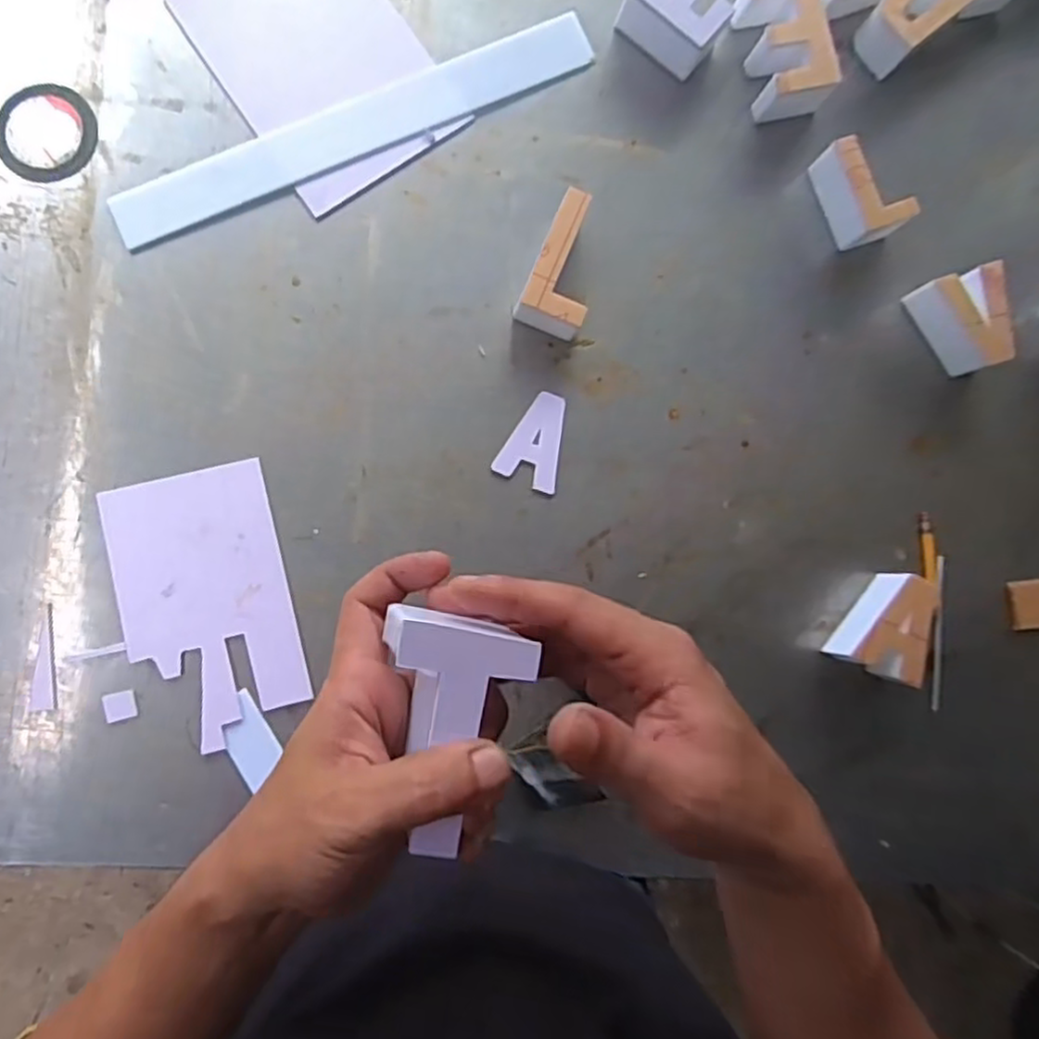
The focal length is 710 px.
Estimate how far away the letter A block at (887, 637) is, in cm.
58.3
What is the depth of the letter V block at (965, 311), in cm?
60.6
